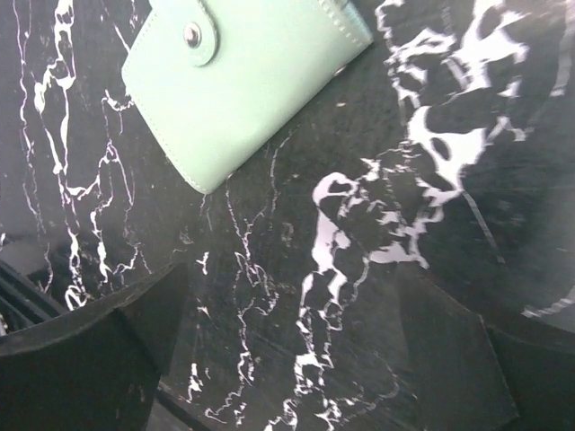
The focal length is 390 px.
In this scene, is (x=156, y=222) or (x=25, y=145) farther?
(x=25, y=145)

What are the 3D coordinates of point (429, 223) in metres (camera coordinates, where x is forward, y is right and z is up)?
(0.155, 0.057, -0.003)

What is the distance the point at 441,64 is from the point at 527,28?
1.05 inches

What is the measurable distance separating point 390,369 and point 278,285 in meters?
0.070

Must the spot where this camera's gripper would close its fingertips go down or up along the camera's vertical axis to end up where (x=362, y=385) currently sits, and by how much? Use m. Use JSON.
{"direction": "down", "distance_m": 0.068}

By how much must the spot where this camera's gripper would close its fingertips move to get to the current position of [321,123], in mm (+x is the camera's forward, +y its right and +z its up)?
(16, 13, 59)

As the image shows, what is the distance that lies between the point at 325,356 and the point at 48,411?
0.160 metres

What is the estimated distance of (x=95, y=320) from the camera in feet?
0.293

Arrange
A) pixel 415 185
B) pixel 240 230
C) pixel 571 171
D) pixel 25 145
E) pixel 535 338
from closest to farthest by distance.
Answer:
pixel 535 338 < pixel 571 171 < pixel 415 185 < pixel 240 230 < pixel 25 145

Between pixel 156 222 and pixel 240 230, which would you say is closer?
pixel 240 230

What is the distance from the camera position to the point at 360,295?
183mm

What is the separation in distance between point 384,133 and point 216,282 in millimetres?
134

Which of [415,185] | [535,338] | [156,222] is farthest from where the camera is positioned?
[156,222]

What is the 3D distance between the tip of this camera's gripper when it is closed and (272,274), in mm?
59

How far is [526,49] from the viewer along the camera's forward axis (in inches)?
4.74

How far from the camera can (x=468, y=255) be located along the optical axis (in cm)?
15.1

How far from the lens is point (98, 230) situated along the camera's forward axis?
0.911ft

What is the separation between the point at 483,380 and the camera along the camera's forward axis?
75 mm

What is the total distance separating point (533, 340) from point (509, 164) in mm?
85

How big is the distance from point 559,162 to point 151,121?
17.0 centimetres

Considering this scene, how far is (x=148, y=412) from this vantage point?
0.347 feet

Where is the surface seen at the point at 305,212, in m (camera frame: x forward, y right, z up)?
(0.183, 0.008, 0.001)

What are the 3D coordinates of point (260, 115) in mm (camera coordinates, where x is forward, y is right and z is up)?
(160, -11, 41)

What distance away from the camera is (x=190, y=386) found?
28.4cm

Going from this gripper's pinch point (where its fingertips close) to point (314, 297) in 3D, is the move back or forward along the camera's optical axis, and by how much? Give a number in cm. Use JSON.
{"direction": "forward", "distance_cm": 4.8}

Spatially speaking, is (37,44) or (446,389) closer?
(446,389)

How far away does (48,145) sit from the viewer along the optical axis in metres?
0.275
